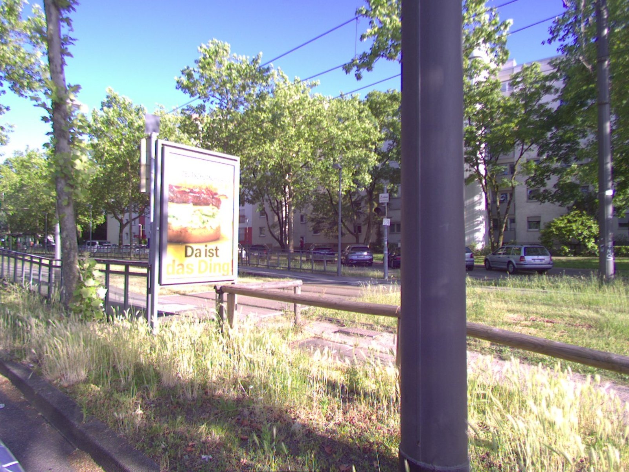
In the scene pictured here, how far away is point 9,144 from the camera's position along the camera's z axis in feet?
75.8

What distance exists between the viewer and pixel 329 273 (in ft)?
56.9

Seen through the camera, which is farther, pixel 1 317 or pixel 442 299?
pixel 442 299

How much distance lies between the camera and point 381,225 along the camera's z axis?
149 feet

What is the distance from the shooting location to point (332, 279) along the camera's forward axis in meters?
15.7

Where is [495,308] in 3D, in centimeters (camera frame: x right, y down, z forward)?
(388, 151, 874)

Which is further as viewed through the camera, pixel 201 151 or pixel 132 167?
pixel 132 167

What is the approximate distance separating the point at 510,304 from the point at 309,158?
22.2m

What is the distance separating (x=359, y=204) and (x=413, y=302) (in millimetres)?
42113

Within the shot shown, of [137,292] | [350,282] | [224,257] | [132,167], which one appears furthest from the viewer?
[132,167]

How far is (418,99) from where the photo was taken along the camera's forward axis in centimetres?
203

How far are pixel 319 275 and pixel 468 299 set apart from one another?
820 centimetres

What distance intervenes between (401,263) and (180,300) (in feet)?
55.0

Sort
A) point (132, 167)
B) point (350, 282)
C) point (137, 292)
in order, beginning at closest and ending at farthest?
point (137, 292) < point (350, 282) < point (132, 167)

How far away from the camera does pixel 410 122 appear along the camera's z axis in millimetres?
2049

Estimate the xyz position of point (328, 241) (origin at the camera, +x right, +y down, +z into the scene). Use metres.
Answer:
(1.72, 0.76, 51.81)

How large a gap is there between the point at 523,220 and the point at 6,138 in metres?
43.3

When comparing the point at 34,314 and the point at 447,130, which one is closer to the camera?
the point at 447,130

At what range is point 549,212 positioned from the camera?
3855 cm

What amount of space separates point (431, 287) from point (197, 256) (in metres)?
8.13

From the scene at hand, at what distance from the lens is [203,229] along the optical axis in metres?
5.71

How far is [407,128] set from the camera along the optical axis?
2127 mm

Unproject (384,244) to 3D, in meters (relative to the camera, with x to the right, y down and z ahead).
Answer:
(8.25, 0.95, 47.52)
